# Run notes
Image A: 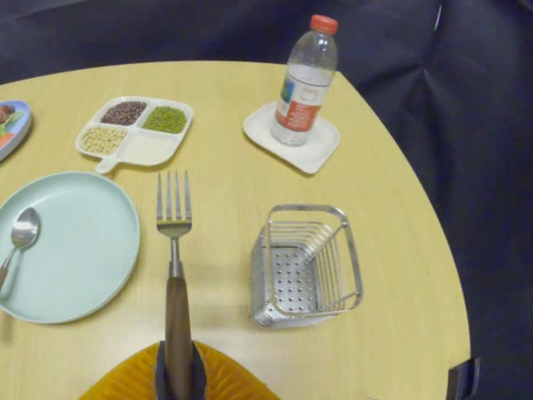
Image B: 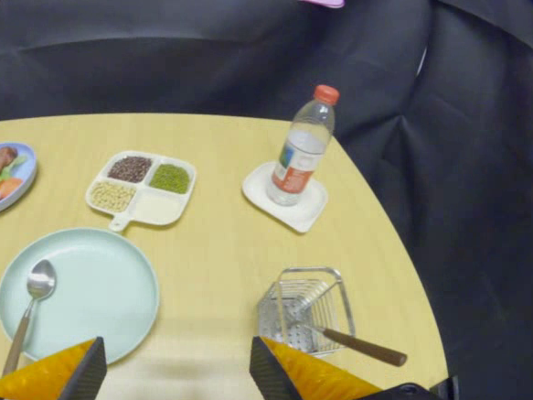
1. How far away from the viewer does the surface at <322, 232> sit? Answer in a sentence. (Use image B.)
Seen from the camera, the surface at <322, 232> lies at a depth of 18.5 inches.
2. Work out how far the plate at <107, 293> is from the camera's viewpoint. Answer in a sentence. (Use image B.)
Relative to the camera, the plate at <107, 293> sits at a depth of 11.6 inches.
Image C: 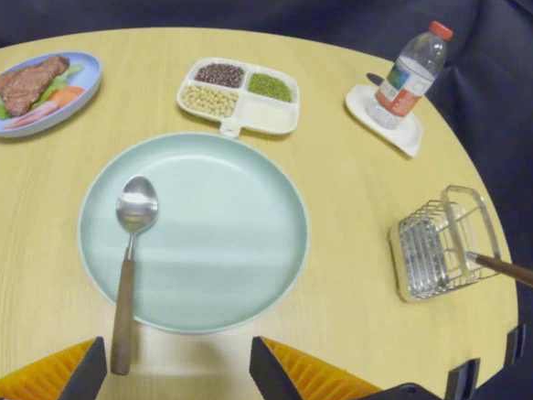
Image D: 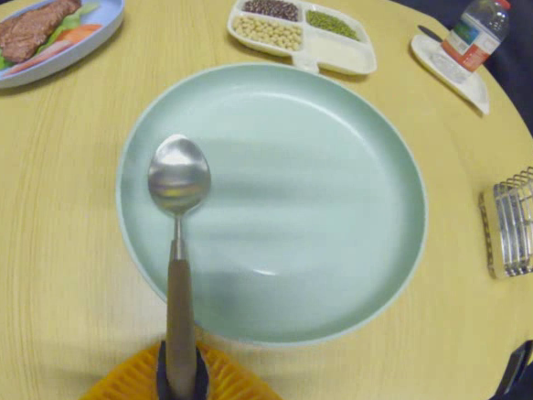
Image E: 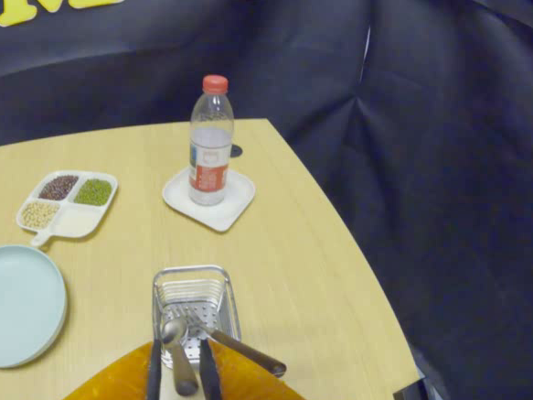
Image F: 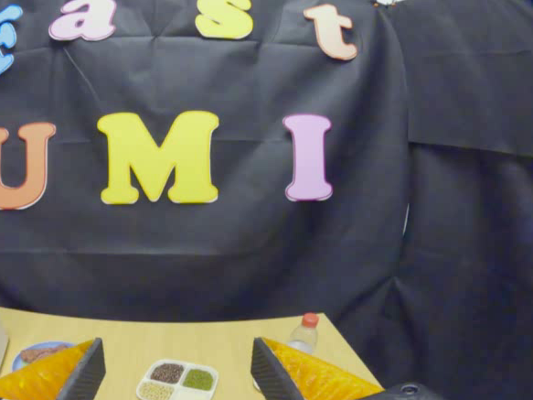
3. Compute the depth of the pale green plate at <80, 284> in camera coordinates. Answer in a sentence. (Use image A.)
The pale green plate at <80, 284> appears at a camera distance of 9.8 inches.
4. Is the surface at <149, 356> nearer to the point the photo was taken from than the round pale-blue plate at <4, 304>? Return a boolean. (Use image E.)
true
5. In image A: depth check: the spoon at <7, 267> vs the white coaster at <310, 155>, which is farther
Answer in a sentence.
Of the spoon at <7, 267> and the white coaster at <310, 155>, the one with the larger depth is the white coaster.
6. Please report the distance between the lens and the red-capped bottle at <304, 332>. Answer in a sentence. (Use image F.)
Looking through the camera, the red-capped bottle at <304, 332> is about 19.1 inches away.
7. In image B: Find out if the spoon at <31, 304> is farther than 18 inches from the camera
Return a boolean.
false
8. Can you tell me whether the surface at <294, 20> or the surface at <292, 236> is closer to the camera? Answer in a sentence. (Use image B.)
Looking at the surface at <294, 20> and the surface at <292, 236>, what sits nearer the lens is the surface at <292, 236>.
